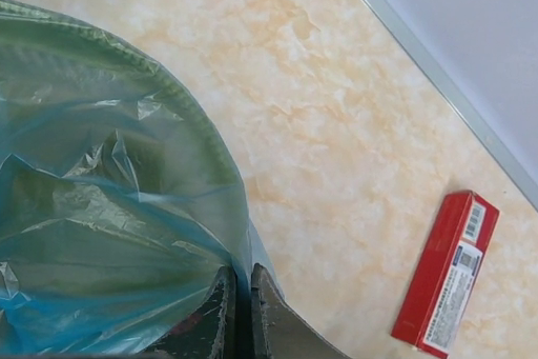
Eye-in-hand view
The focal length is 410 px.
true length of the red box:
18 cm
